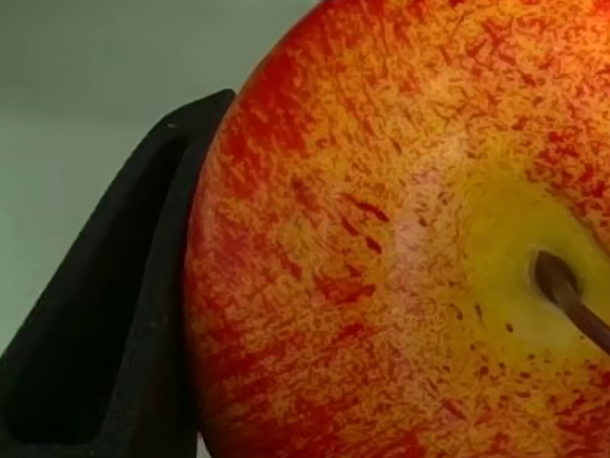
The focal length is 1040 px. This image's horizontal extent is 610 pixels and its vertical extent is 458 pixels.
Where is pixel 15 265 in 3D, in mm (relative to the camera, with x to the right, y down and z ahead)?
(-50, 6, 190)

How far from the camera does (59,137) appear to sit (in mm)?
190

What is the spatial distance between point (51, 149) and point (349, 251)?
11.4 centimetres

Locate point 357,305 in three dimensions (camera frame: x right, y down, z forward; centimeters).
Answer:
(0.5, 0.6, 8.7)

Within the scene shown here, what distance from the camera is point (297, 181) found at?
3.54 inches

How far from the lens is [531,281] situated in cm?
8.4

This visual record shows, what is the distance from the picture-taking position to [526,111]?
8.3 centimetres

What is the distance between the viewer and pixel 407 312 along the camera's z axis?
8.5 cm

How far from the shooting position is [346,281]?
0.087m

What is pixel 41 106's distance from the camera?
0.626 ft

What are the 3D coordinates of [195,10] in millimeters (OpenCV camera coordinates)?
(-19, -39, 186)

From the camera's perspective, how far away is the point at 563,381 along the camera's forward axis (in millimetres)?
83

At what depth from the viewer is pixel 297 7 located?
18.2cm
